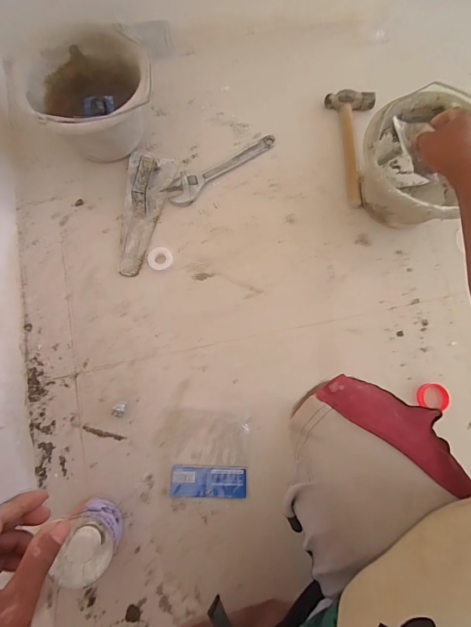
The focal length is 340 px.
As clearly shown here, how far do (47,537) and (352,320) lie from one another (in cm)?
61.5

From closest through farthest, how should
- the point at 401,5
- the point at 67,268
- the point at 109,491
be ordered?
the point at 109,491
the point at 67,268
the point at 401,5

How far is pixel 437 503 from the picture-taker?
0.227 metres

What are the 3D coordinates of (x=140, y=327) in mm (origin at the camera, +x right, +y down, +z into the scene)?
(-194, 28, 685)

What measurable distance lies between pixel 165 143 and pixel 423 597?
87.0cm

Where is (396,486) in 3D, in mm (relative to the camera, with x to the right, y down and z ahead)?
(108, 116, 226)

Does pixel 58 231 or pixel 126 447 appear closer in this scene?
pixel 126 447

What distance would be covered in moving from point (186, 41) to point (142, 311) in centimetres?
70.5

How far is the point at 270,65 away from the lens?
0.863 metres

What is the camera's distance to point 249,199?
0.761 m

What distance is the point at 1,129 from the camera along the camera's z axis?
0.744 metres

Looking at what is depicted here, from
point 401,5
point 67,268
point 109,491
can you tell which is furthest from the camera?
point 401,5

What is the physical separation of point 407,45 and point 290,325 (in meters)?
0.784

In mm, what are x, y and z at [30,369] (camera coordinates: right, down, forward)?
(-401, 109, 656)

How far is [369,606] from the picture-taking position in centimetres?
22.7

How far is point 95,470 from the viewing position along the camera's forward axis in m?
0.623

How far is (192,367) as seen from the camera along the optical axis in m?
0.673

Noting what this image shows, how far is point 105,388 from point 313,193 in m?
0.619

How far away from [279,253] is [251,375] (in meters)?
0.270

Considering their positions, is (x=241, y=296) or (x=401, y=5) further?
(x=401, y=5)

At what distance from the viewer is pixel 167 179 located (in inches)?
30.07

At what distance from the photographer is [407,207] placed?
61.6 centimetres

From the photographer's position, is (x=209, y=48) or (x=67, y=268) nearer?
(x=67, y=268)
